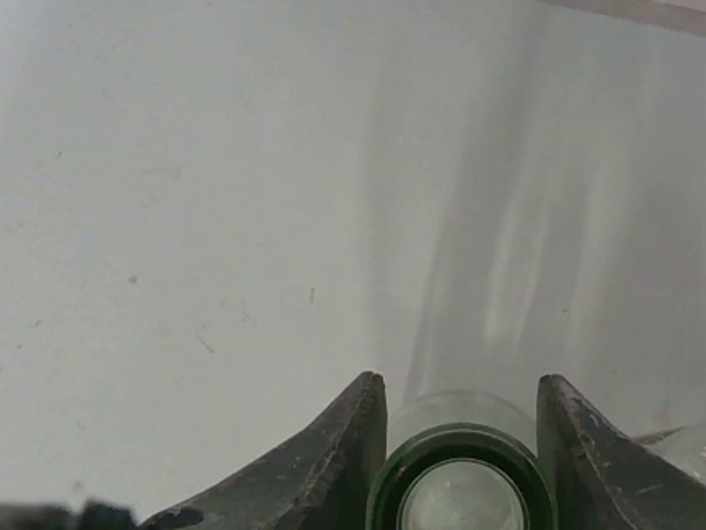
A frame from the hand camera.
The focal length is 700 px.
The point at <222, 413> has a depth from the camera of 40.9 centimeters.
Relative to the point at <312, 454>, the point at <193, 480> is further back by 30.1 centimeters.
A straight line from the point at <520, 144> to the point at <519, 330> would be 12.3 centimeters long.
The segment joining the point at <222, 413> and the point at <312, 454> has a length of 32.4 centimeters.
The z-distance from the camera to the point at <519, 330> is 41.3 centimeters.
